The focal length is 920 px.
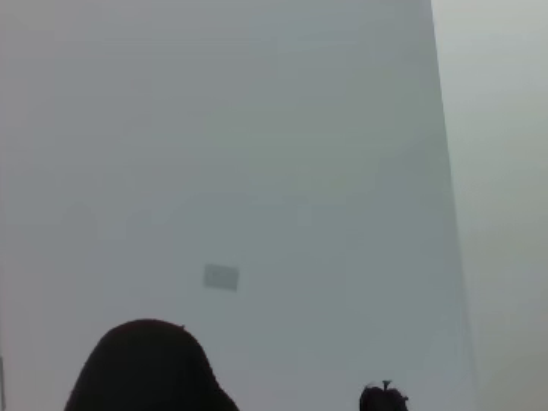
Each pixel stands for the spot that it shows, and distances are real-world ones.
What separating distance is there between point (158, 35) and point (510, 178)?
1.279 metres

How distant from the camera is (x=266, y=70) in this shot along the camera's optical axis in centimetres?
81.3

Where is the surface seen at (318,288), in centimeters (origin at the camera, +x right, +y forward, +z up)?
(3.7, 79.7, -7.1)

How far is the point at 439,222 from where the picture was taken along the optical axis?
79.2cm

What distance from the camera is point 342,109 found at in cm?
80.4

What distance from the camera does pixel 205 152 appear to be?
2.668ft

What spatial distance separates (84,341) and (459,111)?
4.328ft

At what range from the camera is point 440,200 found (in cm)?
79.3

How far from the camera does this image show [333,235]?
2.620 feet

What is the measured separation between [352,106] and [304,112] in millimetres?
42

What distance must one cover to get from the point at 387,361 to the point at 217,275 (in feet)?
0.527

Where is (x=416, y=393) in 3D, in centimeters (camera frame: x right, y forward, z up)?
(11.8, 78.5, -15.6)

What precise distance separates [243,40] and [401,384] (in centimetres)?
32.6

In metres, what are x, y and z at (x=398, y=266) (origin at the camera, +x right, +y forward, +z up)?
(0.105, 0.792, -0.051)

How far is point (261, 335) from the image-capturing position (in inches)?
31.45

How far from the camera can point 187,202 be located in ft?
2.663

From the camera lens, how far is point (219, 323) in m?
0.803

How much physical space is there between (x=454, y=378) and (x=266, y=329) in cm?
16.0
